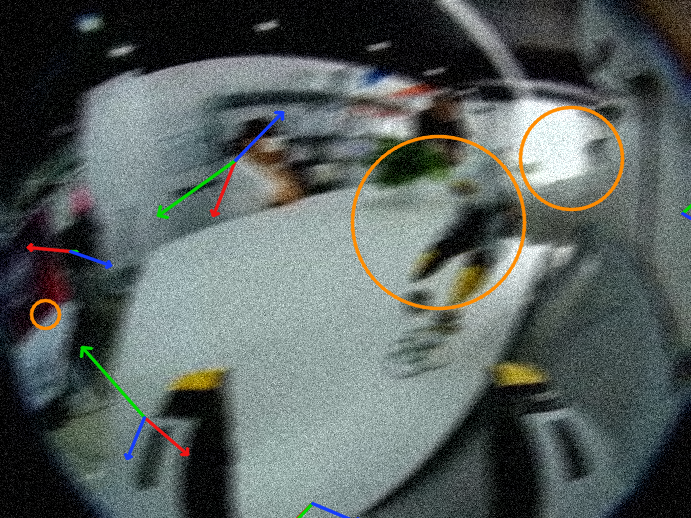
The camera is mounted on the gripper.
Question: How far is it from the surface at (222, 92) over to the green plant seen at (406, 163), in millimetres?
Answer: 1810

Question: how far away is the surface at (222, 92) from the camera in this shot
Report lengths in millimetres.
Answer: 1347

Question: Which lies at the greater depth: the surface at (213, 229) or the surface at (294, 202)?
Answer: surface at (294, 202)

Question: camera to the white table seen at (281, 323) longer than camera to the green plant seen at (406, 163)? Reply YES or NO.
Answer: NO

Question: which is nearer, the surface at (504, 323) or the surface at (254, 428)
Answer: surface at (254, 428)

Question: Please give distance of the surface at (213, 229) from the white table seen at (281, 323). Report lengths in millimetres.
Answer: 821

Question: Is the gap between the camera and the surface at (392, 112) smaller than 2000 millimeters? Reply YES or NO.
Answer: NO

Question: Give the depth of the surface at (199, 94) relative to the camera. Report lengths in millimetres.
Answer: 1583

